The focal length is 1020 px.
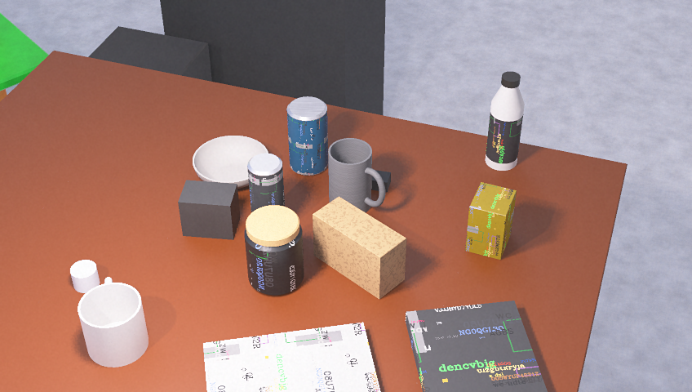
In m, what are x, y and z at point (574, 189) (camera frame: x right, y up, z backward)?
(0.379, 0.012, -1.702)

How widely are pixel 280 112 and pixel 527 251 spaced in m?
0.55

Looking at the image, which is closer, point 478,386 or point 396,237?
point 478,386

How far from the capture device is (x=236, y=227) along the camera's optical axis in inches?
63.91

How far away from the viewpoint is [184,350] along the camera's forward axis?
4.711 feet

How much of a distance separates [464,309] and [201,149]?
54.8 cm

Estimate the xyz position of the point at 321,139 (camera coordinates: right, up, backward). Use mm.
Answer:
(-41, 93, -1687)

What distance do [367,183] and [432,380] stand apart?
0.38 meters

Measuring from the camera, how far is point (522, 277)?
1.54 m

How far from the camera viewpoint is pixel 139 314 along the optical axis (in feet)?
4.56

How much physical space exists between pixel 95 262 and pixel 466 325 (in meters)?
0.57

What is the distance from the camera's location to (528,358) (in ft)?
4.58

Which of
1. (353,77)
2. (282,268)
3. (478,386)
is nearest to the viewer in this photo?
(478,386)

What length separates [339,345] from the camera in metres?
1.42

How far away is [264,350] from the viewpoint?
1412 millimetres

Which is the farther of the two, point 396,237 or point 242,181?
point 242,181

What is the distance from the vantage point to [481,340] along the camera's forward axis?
1.42 meters
